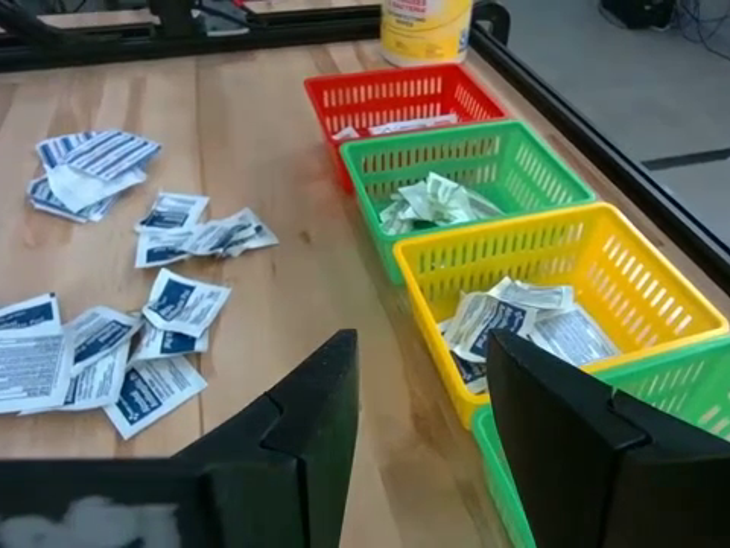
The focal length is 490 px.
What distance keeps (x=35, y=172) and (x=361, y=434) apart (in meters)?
0.38

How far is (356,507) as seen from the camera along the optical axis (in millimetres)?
243

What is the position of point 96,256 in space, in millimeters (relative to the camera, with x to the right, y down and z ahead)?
(-195, -13, 368)

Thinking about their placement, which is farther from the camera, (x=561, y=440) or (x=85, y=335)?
(x=85, y=335)

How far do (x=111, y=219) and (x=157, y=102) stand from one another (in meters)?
0.20

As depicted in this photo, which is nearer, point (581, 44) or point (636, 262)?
point (636, 262)

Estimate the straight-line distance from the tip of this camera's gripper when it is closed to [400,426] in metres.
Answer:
0.18

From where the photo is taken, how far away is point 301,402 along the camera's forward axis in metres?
0.07

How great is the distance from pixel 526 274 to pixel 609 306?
0.06m

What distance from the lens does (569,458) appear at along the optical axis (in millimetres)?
74

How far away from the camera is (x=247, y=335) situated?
31.7cm

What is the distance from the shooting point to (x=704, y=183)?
192.1 cm

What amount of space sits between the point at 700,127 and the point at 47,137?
2619 millimetres

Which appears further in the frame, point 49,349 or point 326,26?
point 326,26

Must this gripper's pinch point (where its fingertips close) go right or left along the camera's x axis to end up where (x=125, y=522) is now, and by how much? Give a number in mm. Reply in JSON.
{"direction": "left", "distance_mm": 33}

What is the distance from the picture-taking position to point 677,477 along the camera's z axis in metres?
0.05

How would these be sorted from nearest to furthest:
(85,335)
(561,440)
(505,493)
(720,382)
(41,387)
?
(561,440) → (505,493) → (720,382) → (41,387) → (85,335)

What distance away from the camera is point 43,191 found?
41.2 centimetres

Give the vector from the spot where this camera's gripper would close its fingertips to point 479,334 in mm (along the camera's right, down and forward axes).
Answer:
(51, 17, 177)

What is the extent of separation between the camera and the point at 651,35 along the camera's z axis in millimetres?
3014

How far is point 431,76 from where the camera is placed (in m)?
0.47

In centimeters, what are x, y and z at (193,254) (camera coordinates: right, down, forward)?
(-12.3, -1.4, 36.3)

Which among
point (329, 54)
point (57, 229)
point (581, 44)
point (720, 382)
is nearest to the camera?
point (720, 382)

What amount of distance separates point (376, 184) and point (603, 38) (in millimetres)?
3272

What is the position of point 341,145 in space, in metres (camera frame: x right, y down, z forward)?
(-0.017, -0.096, 0.370)

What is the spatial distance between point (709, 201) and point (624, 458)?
7.272 ft

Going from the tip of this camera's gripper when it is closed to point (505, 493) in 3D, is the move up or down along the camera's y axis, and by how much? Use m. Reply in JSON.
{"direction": "down", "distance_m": 0.079}
